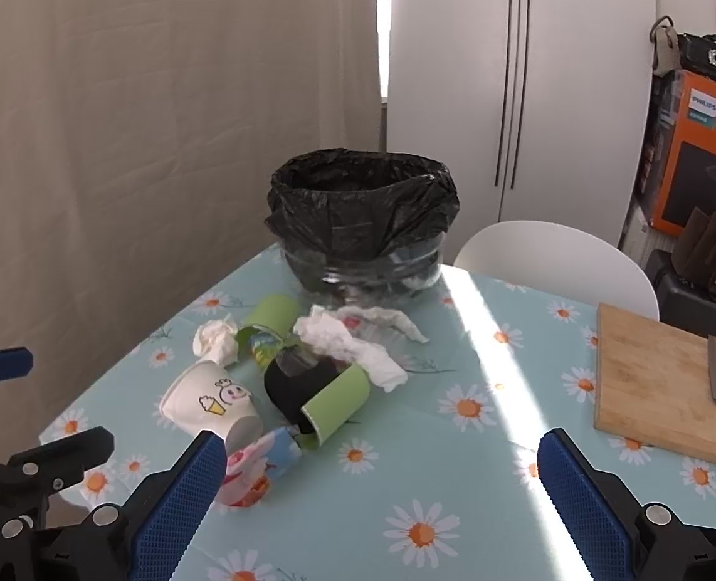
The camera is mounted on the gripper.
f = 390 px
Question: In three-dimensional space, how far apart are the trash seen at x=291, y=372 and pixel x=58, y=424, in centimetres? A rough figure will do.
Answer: 33 centimetres

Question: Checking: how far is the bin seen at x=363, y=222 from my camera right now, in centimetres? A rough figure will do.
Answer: 41 centimetres

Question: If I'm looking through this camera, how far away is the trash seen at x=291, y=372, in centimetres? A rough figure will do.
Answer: 35 centimetres

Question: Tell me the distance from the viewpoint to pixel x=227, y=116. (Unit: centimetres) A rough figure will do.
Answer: 78 centimetres

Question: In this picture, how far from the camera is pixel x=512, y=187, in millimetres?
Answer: 1354 millimetres

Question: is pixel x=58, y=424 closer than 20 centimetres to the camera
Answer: no

